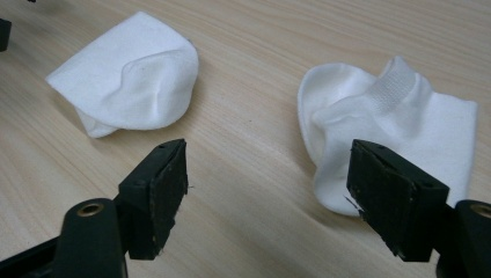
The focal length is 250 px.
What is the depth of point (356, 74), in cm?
15.6
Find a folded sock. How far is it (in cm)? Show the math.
Location: (130, 74)
Opposite edges: (81, 120), (188, 40)
Span in pixels = sqrt((188 - 81)**2 + (120 - 40)**2) = 134 px
True span ~ 8.4 cm
Depth = focal length * true span / span in pixels = 250 * 8.4 / 134 = 15.7 cm
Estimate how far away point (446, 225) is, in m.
0.063
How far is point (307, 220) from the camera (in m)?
0.127
